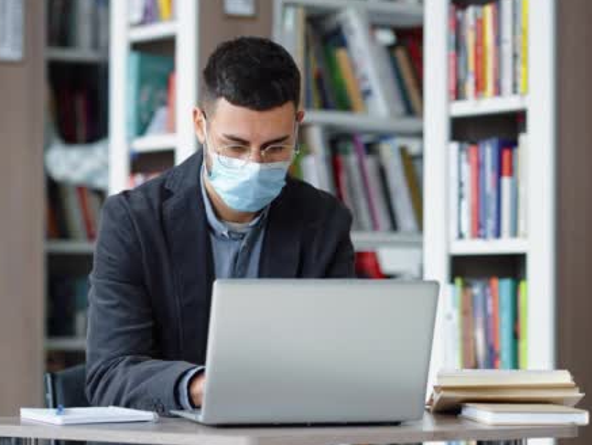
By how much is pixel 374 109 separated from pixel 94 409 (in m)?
2.88

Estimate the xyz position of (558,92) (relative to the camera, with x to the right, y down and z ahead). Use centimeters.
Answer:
(66, -33, 350)

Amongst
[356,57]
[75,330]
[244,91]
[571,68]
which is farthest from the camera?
[75,330]

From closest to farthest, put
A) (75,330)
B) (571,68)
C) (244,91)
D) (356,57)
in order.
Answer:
1. (244,91)
2. (571,68)
3. (356,57)
4. (75,330)

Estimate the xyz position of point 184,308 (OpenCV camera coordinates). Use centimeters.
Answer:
(-20, 16, 251)

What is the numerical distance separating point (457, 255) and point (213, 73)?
1.47 metres

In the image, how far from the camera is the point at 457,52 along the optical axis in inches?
149

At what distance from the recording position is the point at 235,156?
2497mm

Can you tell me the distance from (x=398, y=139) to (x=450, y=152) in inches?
48.2

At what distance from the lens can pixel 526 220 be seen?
3.58 m

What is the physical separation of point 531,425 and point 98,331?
31.0 inches

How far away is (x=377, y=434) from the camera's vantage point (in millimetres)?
1980

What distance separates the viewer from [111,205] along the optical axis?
256 cm

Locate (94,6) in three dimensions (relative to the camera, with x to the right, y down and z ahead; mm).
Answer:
(-886, -949, 6100)

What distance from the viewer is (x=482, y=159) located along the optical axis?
369cm

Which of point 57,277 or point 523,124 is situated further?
point 57,277

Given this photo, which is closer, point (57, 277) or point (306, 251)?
point (306, 251)

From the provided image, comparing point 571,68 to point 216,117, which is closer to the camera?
point 216,117

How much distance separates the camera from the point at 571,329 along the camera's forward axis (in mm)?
3492

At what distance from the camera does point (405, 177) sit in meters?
4.94

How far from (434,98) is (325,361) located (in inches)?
73.8

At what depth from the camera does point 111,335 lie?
243 cm

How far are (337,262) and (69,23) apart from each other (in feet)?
12.3
